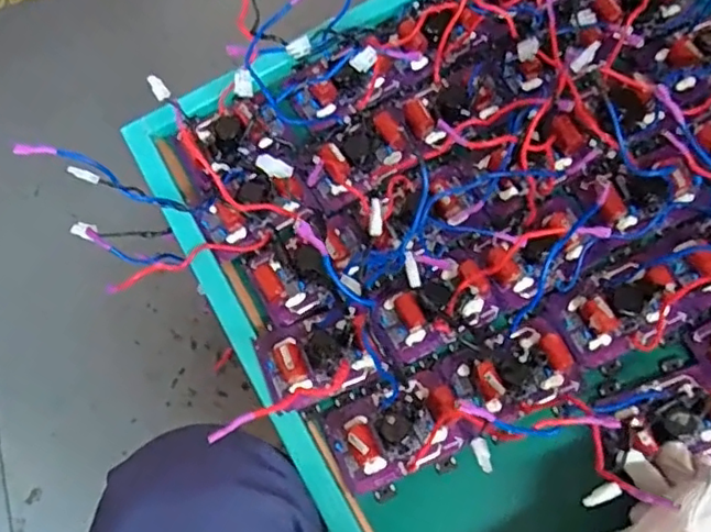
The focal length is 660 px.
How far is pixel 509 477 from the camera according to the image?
19.47 inches

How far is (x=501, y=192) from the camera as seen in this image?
22.07 inches

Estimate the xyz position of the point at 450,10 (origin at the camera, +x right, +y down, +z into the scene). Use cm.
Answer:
(8.6, -23.2, 59.9)

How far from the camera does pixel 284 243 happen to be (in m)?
0.547

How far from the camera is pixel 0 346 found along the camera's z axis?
3.400 feet

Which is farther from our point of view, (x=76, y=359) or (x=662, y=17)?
(x=76, y=359)

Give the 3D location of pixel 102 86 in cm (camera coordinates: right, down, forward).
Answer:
(-45.0, -32.1, 117.7)

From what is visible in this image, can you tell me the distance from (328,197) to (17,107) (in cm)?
86.5

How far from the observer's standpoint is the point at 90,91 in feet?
3.839

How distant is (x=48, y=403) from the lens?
39.35 inches

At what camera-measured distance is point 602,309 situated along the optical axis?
19.74 inches

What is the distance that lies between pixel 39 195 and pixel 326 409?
833 millimetres

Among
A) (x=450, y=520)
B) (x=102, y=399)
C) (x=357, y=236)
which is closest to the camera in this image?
(x=450, y=520)

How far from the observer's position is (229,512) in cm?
37.9

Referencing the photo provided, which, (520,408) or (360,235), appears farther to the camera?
(360,235)

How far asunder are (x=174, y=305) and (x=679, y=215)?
0.735m

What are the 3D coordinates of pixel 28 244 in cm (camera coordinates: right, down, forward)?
(-53.8, -3.5, 108.5)

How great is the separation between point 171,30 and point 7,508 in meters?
0.837

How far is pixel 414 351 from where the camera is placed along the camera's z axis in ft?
1.718

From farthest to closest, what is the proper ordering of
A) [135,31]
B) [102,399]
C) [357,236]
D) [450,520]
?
[135,31], [102,399], [357,236], [450,520]

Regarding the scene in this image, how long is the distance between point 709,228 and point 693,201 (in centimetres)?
2.5

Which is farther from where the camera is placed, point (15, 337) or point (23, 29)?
point (23, 29)

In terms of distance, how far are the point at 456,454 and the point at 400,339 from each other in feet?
0.320
